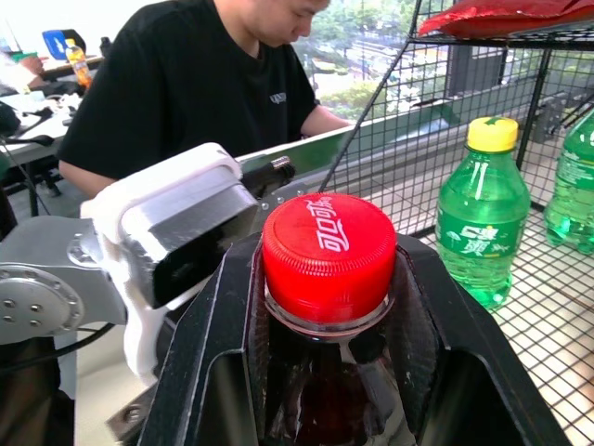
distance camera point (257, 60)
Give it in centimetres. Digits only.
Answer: 72
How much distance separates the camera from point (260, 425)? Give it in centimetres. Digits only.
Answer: 7
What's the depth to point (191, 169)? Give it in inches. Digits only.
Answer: 4
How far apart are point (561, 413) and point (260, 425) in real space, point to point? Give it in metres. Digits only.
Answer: 0.25
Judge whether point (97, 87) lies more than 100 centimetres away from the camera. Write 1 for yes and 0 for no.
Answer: 0
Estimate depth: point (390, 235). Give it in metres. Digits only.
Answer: 0.08
